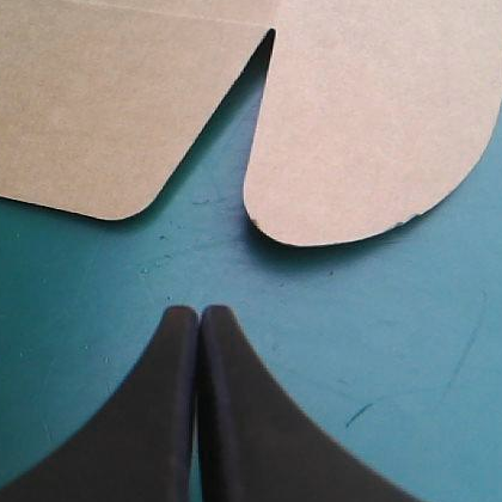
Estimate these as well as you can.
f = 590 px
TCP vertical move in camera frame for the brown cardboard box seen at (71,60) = Up.
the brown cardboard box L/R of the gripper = Left.
